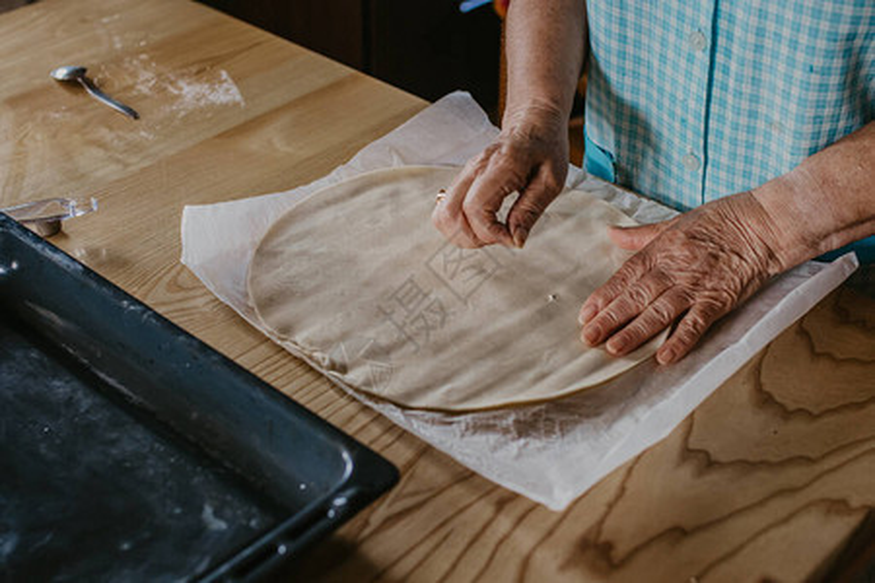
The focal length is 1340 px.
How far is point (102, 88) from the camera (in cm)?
143.8
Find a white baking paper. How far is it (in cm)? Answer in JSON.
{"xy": [557, 426], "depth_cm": 102.7}
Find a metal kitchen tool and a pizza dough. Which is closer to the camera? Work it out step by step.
Metal kitchen tool: at (90, 88), depth ≈ 142.9 cm
Pizza dough: at (436, 296), depth ≈ 114.8 cm
Compare the depths: 114.8 < 142.9
Answer: pizza dough
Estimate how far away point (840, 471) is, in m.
0.983
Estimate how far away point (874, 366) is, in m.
1.071
